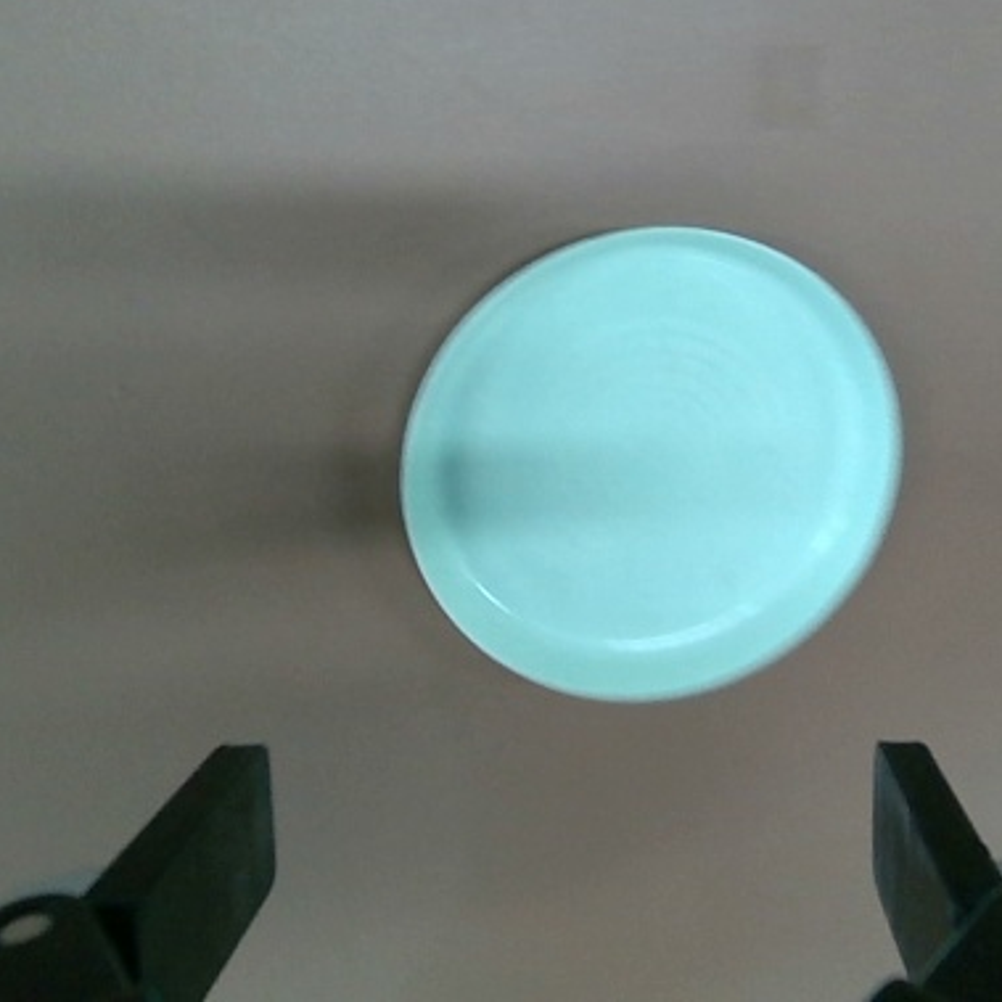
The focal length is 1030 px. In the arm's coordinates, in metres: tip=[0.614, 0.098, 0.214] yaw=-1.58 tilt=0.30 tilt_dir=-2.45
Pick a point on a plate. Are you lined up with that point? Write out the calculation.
Plate: pixel (649, 458)
Where the gripper would land: (486, 370)
Gap right in the picture ≈ 0.058 m
Gap up in the picture ≈ -0.039 m
Picture right, in the arm's axes = (cos(yaw), sin(yaw)) = (cos(-1.58), sin(-1.58)) = (-0.009, -1.000)
Picture up, in the arm's axes = (-sin(yaw), cos(yaw)) = (1.000, -0.009)
Move = gap right · picture right + gap up · picture up = 0.058 · (-0.009, -1.000) + (-0.039) · (1.000, -0.009) = (-0.040, -0.058) m
New position = tip + move = (0.614, 0.098) + (-0.040, -0.058) = (0.574, 0.040) m
Length of the move = √((-0.040)² + (-0.058)²) = 0.070 m
Lined up (within 0.02 m)? 0.070 ≥ 0.02, so no
